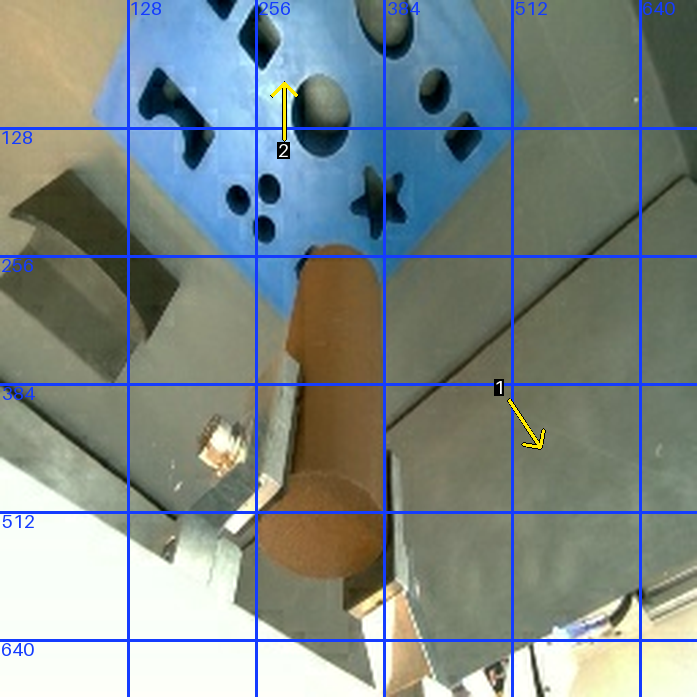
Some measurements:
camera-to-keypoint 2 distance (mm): 301
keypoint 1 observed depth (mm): 416
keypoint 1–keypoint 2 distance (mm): 336
